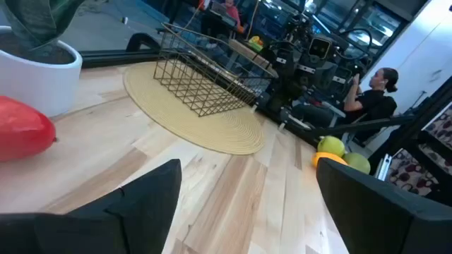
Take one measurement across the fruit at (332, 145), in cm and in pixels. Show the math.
Real span ≈ 7.2 cm
Opposite edges: (319, 142), (344, 148)
Span in pixels = √((344 - 319)² + (148 - 142)²) = 26 px
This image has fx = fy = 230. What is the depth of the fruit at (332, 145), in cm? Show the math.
Depth = focal length × real span / span in pixels = 230 × 7.2 / 26 = 63.7 cm
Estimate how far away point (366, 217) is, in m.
0.073
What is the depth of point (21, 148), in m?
0.213
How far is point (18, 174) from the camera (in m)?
0.221
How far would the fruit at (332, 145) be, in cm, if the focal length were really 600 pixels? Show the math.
Depth = focal length × real span / span in pixels = 600 × 7.2 / 26 = 166.2 cm
